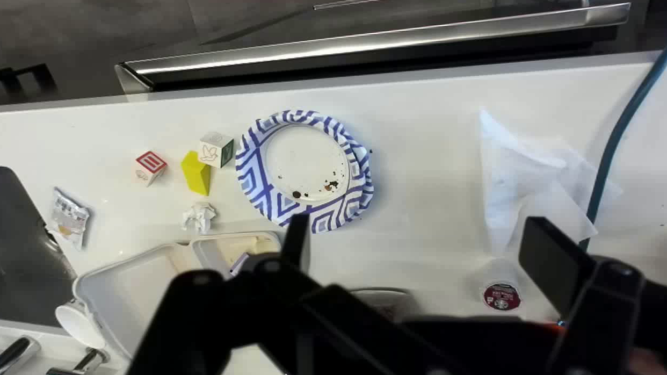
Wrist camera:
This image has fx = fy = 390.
**Question:** If you measured straight from the crumpled napkin at (509, 176) to the patterned bowl at (304, 164) with a ruler, what would you get?
**Answer:** approx 0.232 m

**Question:** In the actual world, the counter at (423, 156) is how far from the surface at (654, 141)?
**Answer:** 0.213 m

**Question:** Figure out the depth difference between the patterned bowl at (304, 164) and the closer crumpled napkin at (509, 176)
**Answer:** Estimated 0.070 m.

**Question:** In three-dimensional space, how far apart are the surface at (104, 74) and the surface at (188, 158)?
**Answer:** Around 0.247 m.

